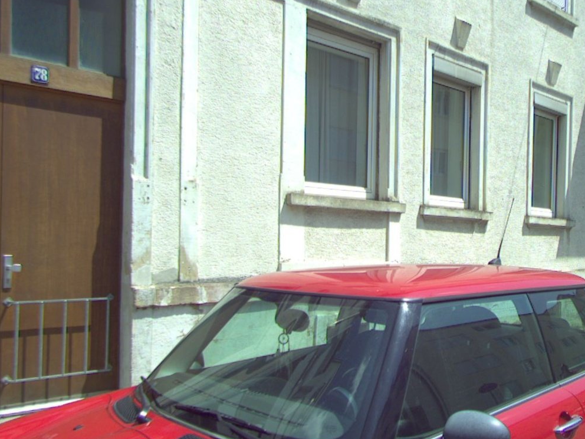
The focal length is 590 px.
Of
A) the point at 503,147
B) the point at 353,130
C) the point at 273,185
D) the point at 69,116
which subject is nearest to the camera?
the point at 69,116

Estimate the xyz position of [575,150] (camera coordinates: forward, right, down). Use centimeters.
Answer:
(940, 471, -112)

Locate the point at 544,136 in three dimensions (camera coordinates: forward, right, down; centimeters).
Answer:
(966, 430, -136)

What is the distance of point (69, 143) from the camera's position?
4.86 metres

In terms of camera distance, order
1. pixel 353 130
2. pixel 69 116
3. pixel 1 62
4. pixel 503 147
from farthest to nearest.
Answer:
pixel 503 147 → pixel 353 130 → pixel 69 116 → pixel 1 62

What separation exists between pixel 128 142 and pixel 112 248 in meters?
0.86

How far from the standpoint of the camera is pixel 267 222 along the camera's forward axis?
18.9 feet

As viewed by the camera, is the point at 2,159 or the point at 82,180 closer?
the point at 2,159

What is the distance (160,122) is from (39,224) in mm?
1231

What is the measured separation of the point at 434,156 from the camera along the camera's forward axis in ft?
27.0

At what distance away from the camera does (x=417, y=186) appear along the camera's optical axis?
701cm

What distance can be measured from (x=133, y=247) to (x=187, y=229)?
49 cm

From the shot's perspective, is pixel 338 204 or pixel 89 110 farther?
pixel 338 204

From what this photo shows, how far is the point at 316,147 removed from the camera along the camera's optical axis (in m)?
6.94

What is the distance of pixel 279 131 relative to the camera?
19.3 ft

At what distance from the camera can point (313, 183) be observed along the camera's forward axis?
6.34 metres

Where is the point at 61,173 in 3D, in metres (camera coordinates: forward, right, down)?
(4.78, -1.79, -0.34)

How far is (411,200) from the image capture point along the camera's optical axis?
695cm

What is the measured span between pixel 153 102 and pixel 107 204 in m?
0.90

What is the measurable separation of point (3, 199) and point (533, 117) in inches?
331

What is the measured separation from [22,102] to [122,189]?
3.09 feet

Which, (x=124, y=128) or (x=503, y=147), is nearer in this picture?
(x=124, y=128)

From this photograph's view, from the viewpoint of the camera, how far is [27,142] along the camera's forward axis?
15.3 ft
